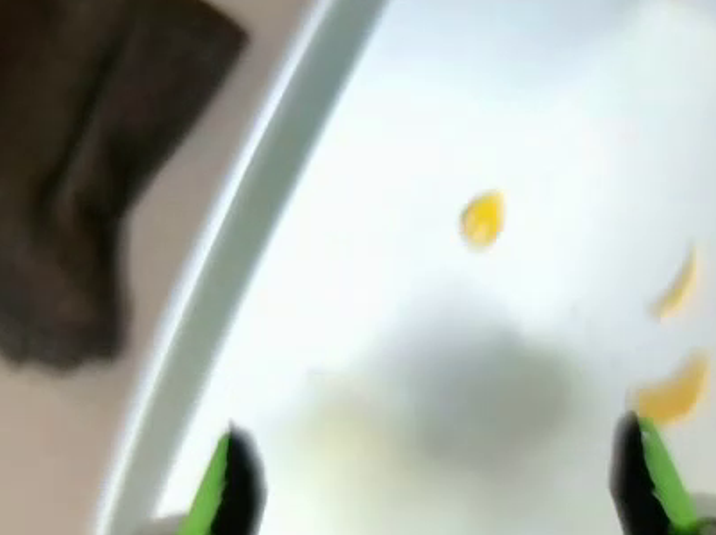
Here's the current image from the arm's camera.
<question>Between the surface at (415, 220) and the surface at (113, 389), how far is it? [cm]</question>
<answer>13.8</answer>
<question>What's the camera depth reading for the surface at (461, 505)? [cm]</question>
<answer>23.7</answer>
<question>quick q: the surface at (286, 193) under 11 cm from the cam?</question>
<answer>No</answer>
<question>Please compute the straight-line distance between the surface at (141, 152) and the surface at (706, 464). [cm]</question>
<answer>25.1</answer>
